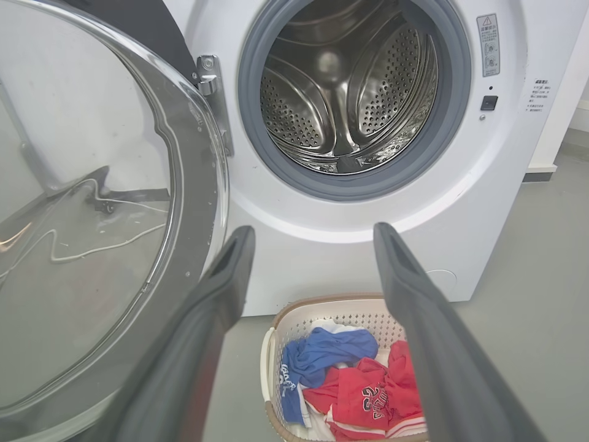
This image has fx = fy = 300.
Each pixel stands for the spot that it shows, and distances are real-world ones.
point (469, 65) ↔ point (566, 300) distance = 66.6 centimeters.
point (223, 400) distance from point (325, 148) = 64.8 centimeters.
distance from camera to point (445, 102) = 43.4 centimeters.
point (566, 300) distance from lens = 67.4 centimeters.
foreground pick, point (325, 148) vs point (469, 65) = Point (469, 65).
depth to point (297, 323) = 56.8 centimeters.
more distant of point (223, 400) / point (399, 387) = Point (223, 400).
